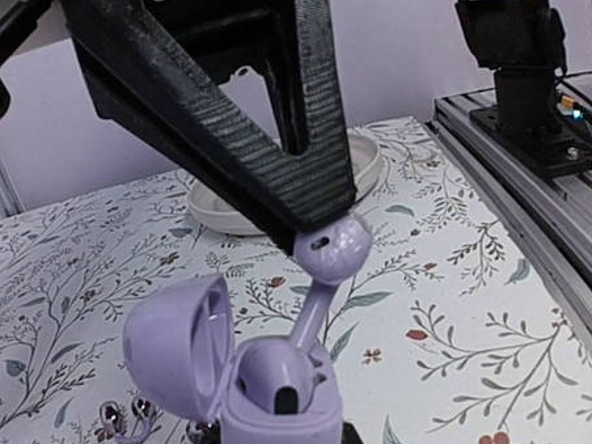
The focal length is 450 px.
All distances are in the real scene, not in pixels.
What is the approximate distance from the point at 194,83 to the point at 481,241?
0.237 meters

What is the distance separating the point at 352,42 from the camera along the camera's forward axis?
575 millimetres

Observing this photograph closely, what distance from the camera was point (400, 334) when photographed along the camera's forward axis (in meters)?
0.220

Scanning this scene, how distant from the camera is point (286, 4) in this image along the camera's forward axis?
100 millimetres

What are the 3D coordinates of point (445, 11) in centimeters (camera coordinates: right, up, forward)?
(21.1, 29.2, 55.2)

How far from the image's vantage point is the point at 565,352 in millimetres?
175

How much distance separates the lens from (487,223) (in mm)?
290

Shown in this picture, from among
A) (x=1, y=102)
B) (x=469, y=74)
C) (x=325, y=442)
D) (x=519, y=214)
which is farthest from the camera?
(x=469, y=74)

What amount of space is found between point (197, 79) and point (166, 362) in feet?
0.179

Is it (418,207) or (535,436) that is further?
(418,207)

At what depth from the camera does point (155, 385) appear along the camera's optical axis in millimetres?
65

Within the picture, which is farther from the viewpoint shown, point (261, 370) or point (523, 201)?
point (523, 201)

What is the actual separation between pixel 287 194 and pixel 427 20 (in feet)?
1.885

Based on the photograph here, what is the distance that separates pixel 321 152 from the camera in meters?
0.092

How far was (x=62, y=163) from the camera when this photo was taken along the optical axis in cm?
66.1

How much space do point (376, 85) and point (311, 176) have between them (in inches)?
21.82

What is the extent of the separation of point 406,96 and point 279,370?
23.62 inches

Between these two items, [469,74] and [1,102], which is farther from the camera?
[469,74]

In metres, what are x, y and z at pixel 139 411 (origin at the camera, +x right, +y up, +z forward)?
(-0.078, -0.096, 0.201)

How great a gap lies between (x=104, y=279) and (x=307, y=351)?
32.5cm

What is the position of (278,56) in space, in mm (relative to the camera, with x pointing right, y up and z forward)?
(-4, 44, 113)

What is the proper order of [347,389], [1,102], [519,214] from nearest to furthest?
1. [1,102]
2. [347,389]
3. [519,214]

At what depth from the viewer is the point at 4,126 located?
634mm
